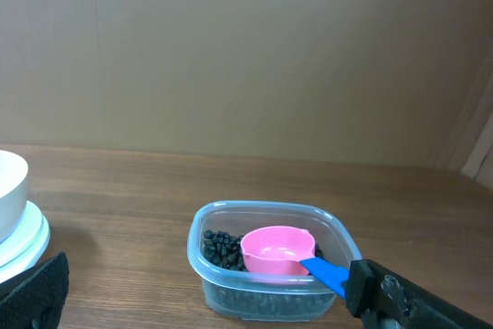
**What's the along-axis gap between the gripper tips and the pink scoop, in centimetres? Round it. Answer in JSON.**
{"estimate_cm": 18}

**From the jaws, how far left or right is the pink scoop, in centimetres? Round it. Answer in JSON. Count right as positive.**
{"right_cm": 7}

